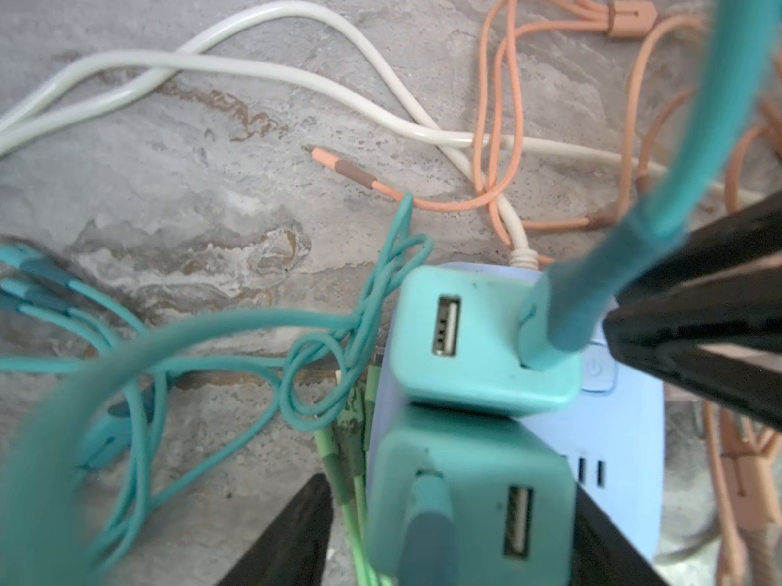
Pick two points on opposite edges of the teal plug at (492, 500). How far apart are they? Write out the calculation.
Physical size: about 3.9 cm
Edge pixels: (371, 488), (573, 509)
Size in pixels = sqrt((573 - 371)^2 + (509 - 488)^2) = 203 px
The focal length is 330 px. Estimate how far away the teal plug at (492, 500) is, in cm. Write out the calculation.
Distance from the camera = focal length * physical size / size in pixels = 330 * 3.9 / 203 = 6.3 cm
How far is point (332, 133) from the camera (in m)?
0.16
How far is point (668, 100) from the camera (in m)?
0.17
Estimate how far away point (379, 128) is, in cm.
16.4
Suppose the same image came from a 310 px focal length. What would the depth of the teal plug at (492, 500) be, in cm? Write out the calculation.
Distance from the camera = focal length * physical size / size in pixels = 310 * 3.9 / 203 = 6.0 cm
